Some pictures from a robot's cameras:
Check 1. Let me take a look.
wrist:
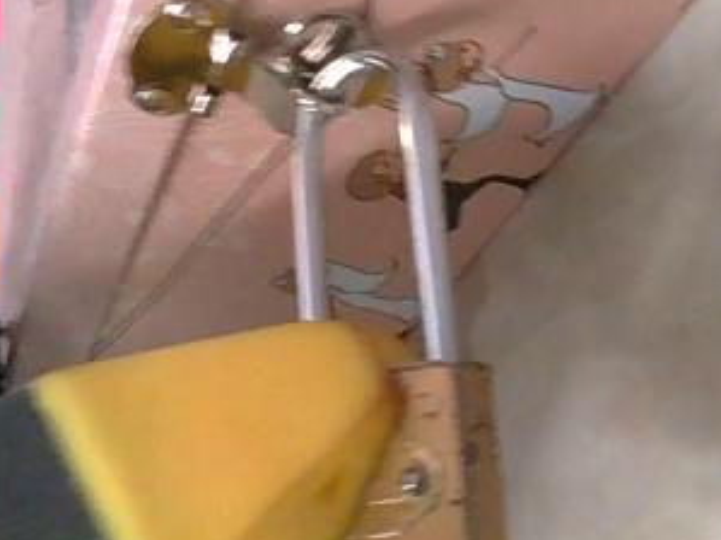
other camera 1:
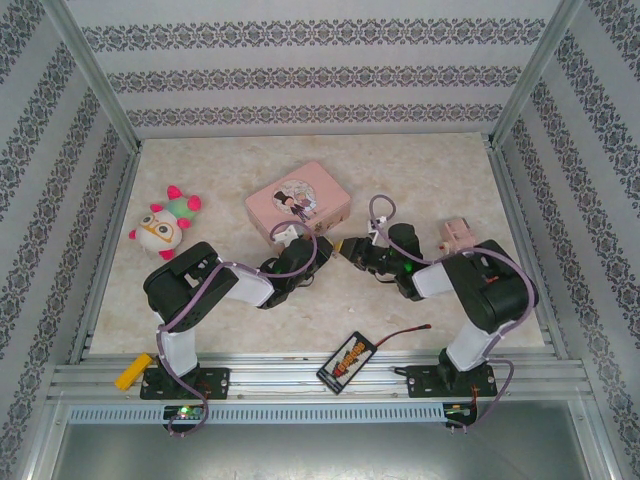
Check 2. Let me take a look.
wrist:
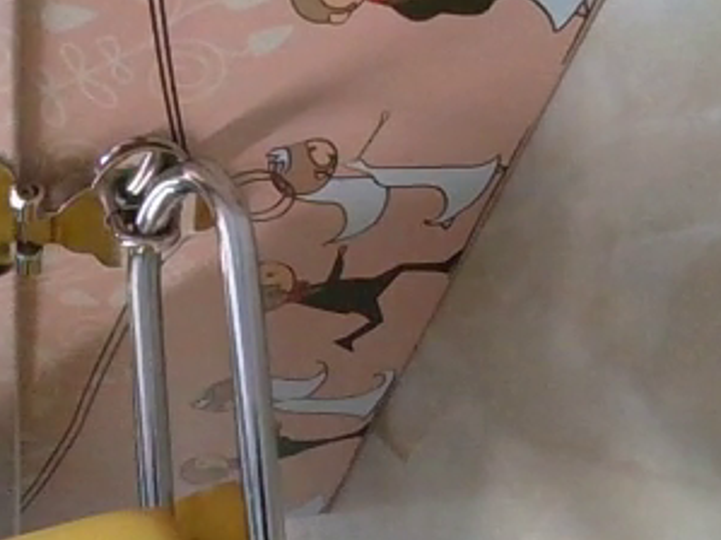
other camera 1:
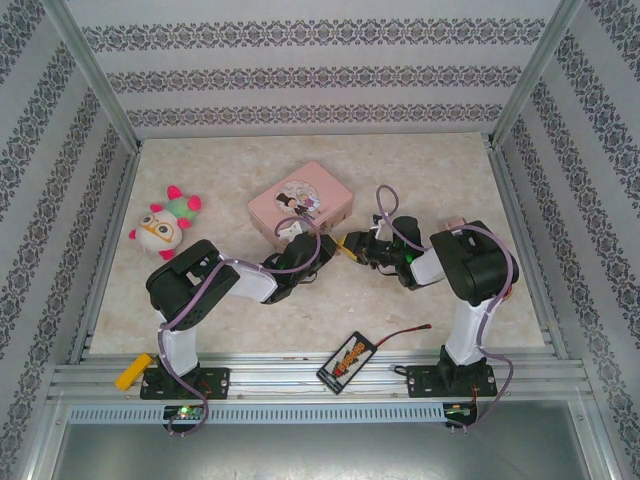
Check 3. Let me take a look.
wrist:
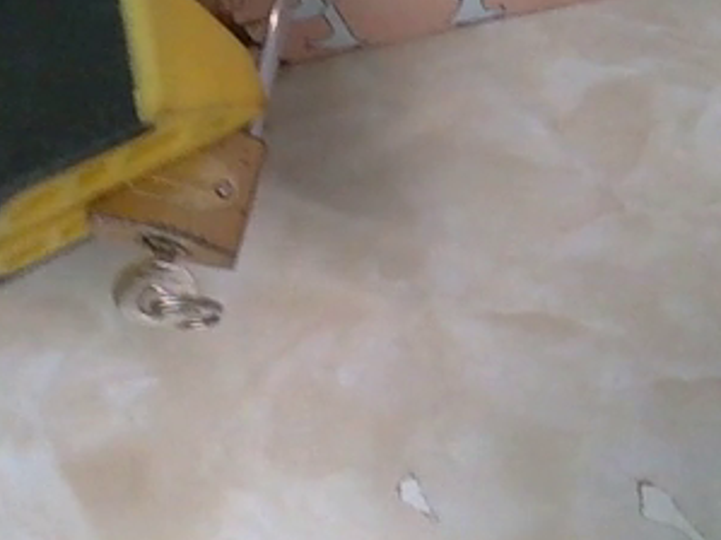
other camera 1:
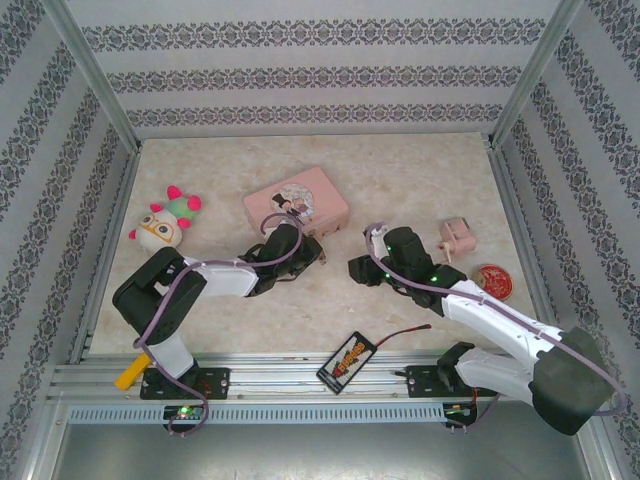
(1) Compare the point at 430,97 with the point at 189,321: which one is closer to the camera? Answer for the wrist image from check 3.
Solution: the point at 189,321
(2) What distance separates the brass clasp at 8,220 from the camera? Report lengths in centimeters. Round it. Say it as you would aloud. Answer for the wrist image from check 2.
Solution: eleven centimetres
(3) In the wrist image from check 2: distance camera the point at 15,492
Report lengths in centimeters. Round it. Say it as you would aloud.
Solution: sixteen centimetres
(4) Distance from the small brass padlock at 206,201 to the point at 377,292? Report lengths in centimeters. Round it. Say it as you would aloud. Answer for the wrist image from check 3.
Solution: six centimetres
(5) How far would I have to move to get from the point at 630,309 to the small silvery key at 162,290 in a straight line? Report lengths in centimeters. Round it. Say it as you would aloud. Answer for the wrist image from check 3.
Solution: ten centimetres
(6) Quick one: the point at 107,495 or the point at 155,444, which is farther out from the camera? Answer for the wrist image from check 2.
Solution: the point at 107,495
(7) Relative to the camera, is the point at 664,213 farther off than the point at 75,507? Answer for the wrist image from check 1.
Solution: yes
